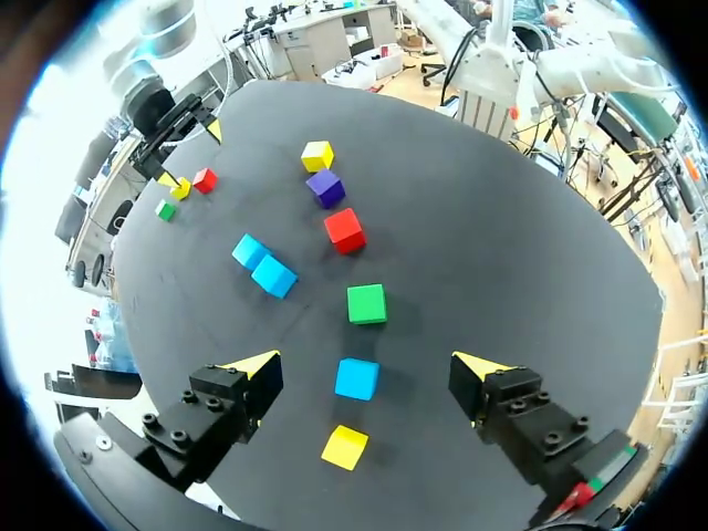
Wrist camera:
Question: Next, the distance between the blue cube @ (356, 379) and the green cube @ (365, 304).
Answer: 6.4 centimeters

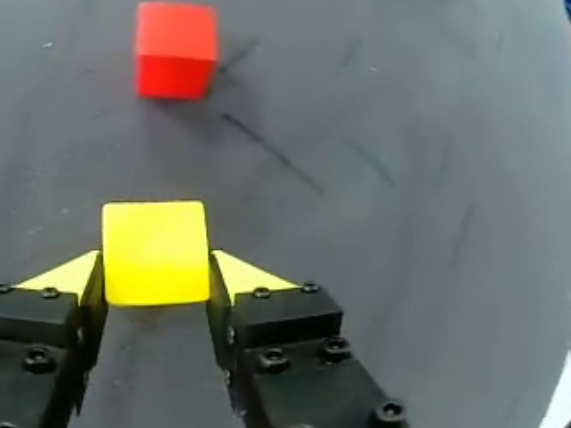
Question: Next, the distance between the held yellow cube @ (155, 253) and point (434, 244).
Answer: 14.8 centimeters

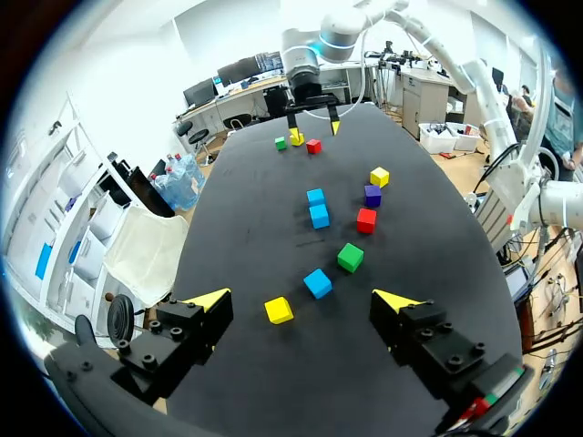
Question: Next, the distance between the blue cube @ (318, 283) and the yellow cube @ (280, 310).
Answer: 6.8 centimeters

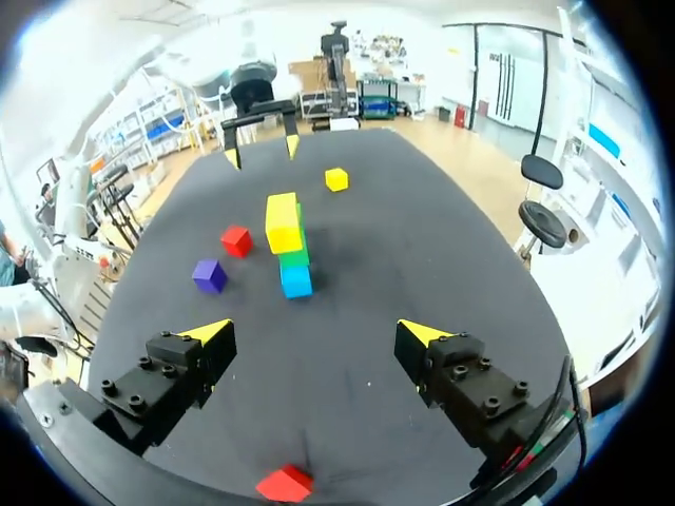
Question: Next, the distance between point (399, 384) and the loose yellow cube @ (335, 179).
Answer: 32.8 centimeters

